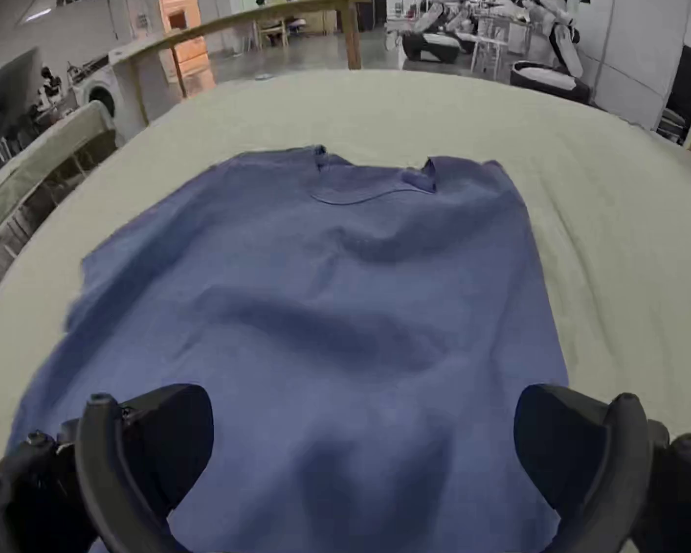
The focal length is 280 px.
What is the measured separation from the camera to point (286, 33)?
4.26 meters

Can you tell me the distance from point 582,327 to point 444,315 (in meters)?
0.12

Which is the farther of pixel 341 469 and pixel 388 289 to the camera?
pixel 388 289

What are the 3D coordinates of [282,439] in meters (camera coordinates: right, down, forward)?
(-0.035, 0.089, 0.134)

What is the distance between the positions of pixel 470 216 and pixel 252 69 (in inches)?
186.61

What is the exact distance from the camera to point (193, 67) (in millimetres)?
4508

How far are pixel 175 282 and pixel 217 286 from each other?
0.06 meters

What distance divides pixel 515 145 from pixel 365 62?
349.1 cm

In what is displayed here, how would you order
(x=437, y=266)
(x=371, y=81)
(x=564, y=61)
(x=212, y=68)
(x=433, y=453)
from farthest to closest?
(x=212, y=68) → (x=564, y=61) → (x=371, y=81) → (x=437, y=266) → (x=433, y=453)

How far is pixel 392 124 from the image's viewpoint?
38.4 centimetres

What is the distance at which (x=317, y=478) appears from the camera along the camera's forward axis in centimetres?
12.4

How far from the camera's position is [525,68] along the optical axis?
1496mm

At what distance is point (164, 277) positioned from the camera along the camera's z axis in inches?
8.70

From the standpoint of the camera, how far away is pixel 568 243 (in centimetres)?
20.9

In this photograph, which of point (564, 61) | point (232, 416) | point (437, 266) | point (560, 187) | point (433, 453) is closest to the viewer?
point (433, 453)

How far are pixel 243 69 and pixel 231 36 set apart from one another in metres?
2.08

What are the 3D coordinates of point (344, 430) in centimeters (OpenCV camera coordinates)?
(-0.2, 7.4, 12.1)

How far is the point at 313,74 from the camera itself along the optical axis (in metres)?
0.67

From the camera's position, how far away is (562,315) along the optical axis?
0.17 m

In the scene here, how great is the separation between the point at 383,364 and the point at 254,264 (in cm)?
12.5

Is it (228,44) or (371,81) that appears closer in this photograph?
(371,81)

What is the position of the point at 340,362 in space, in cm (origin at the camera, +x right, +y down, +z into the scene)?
(-0.3, 4.8, 15.2)

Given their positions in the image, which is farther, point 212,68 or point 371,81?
point 212,68
